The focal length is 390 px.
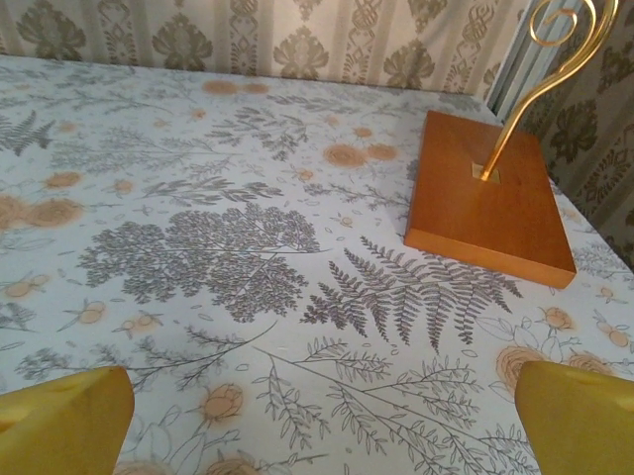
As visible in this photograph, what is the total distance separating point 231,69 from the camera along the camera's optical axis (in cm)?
48.2

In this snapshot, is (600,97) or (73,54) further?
(73,54)

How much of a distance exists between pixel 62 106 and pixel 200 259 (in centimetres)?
24.9

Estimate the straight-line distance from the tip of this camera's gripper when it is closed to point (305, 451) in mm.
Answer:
110

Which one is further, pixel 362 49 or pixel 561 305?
pixel 362 49

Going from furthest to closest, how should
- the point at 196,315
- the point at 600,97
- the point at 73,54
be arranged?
the point at 73,54 > the point at 600,97 > the point at 196,315

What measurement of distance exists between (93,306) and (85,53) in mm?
373

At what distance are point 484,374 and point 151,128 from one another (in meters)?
0.344

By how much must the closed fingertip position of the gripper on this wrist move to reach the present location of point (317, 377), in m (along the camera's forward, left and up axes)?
(0.115, 0.002, -0.040)

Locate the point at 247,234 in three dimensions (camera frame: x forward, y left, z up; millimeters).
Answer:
(279, 52, 2)

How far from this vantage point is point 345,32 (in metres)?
0.467

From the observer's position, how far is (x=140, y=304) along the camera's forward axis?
22.6cm

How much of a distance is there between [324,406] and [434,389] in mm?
62

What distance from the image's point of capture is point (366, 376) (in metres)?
0.213

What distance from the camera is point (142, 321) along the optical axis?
0.218m

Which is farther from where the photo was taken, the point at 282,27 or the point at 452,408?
the point at 282,27

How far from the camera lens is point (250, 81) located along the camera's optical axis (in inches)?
18.34

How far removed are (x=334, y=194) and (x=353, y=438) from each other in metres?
0.193

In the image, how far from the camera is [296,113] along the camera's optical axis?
422 mm

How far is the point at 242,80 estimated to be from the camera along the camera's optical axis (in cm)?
46.5

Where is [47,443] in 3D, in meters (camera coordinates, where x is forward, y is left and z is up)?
(0.067, 0.047, -0.036)

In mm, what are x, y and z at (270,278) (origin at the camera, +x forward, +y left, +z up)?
(253, 32, -27)

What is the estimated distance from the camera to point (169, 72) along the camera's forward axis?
0.455 m

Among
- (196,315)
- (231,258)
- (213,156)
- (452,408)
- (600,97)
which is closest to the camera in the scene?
(452,408)

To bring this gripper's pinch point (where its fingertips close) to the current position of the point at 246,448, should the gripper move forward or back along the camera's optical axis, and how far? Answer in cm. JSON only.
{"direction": "forward", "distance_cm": 8.5}

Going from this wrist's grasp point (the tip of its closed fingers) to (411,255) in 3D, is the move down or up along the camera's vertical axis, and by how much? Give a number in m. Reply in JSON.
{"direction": "up", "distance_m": 0.022}

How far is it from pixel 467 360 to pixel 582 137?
0.340m
